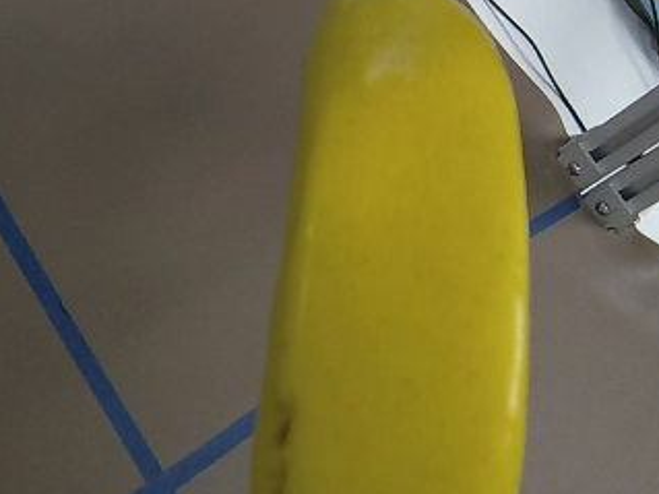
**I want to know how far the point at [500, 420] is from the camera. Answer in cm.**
11.8 centimeters

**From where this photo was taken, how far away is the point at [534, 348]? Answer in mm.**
596 millimeters

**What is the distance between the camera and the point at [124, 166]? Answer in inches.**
19.8 inches

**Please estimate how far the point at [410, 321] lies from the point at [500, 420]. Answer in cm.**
1.6 centimeters

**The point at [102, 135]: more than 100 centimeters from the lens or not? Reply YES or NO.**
NO

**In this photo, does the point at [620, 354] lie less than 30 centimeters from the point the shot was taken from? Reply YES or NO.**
NO

